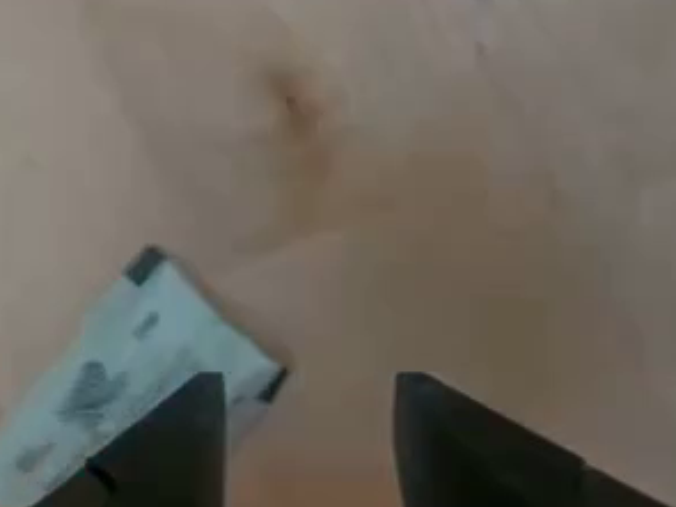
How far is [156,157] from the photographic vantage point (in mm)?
119

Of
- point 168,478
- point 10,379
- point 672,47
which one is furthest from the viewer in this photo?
point 10,379

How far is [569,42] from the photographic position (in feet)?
0.358

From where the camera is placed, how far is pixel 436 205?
0.115 metres

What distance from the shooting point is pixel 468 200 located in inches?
4.49

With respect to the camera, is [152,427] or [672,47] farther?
[672,47]

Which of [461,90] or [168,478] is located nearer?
[168,478]

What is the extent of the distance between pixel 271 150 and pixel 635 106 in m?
0.052

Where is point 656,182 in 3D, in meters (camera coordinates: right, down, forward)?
(0.044, -0.010, 0.111)

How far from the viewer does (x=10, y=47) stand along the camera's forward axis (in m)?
0.119

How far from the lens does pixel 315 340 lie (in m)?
0.121

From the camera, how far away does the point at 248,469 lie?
0.126 metres

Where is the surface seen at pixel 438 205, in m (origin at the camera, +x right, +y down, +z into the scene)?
(0.015, -0.007, 0.115)

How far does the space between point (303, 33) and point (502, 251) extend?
0.044 m

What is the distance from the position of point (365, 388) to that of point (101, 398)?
46mm

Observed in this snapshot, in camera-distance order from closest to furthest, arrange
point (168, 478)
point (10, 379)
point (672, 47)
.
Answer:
point (168, 478), point (672, 47), point (10, 379)

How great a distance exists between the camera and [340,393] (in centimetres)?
12.2

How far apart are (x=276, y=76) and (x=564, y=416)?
2.67 inches

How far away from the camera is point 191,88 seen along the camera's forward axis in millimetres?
116

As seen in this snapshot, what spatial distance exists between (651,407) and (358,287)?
0.152ft

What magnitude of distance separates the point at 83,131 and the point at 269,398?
0.054 meters

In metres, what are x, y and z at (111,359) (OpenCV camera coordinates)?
(-0.039, 0.018, 0.124)
